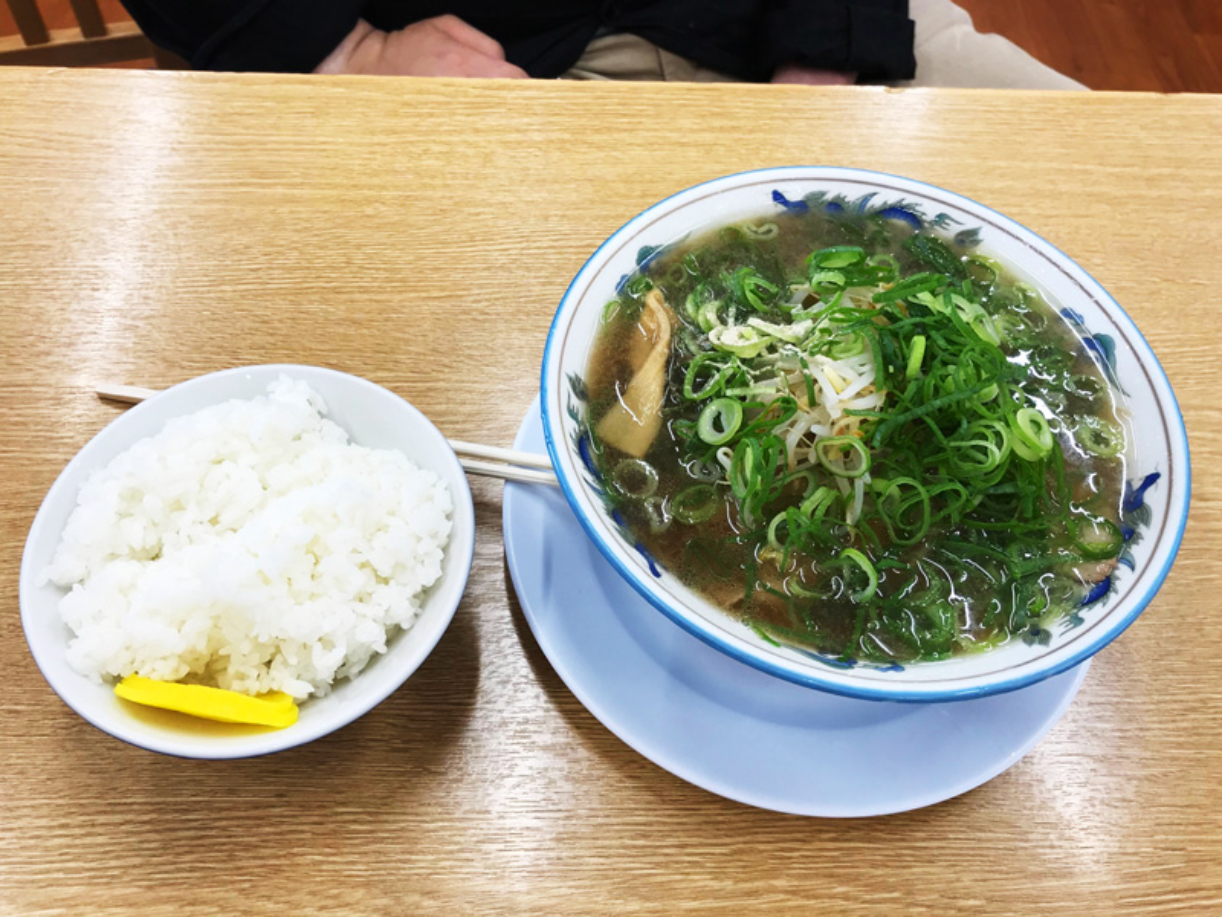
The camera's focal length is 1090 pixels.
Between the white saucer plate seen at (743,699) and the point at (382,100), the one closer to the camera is the white saucer plate seen at (743,699).
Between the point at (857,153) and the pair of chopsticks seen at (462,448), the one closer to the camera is the pair of chopsticks seen at (462,448).
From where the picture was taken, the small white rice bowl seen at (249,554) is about 13.8 inches away.
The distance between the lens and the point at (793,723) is 14.3 inches.
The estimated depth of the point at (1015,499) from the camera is 14.2 inches.
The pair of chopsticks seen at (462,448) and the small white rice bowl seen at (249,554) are 3.3 inches apart.
